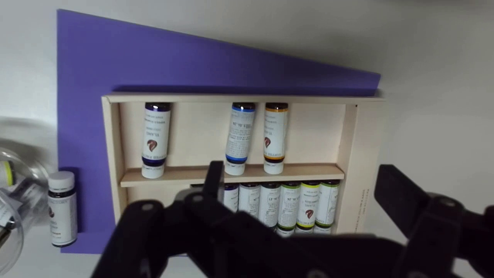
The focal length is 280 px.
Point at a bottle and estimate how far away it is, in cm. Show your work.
Location: (62, 211)
Edges: (61, 171), (63, 246)
Span in pixels = √((63 − 61)² + (246 − 171)²) = 75 px
Physical span ≈ 8.0 cm
Depth = focal length × physical span / span in pixels = 280 × 8.0 / 75 = 29.9 cm
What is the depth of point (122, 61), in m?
0.27
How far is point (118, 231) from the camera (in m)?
0.09
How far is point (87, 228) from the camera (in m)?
0.32
